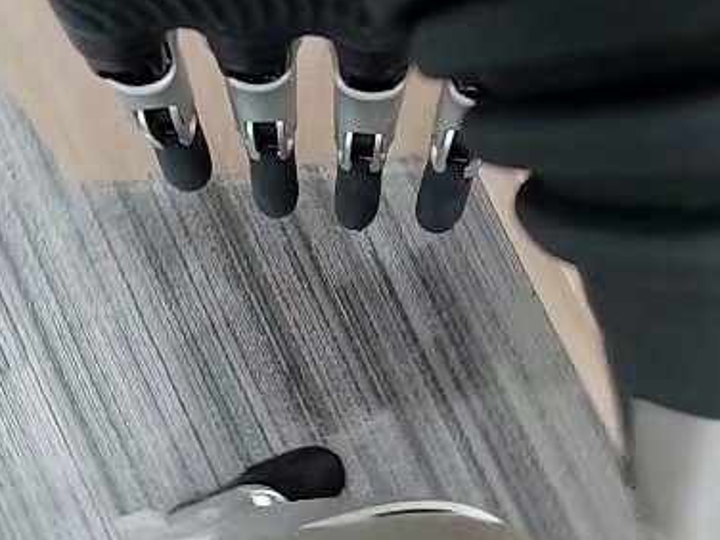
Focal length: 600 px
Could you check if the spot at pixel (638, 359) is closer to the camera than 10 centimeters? Yes
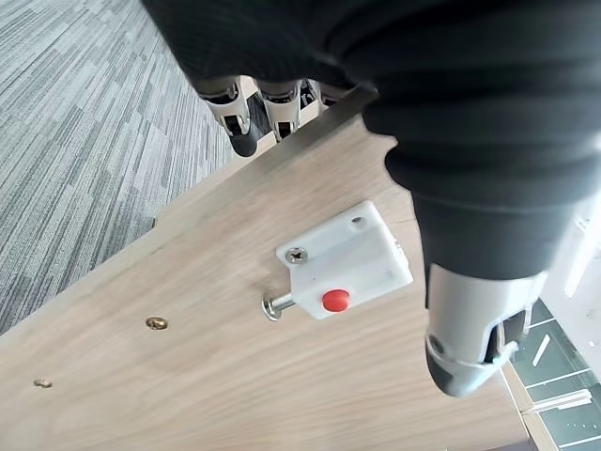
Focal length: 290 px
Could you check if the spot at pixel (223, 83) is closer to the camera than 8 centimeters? No
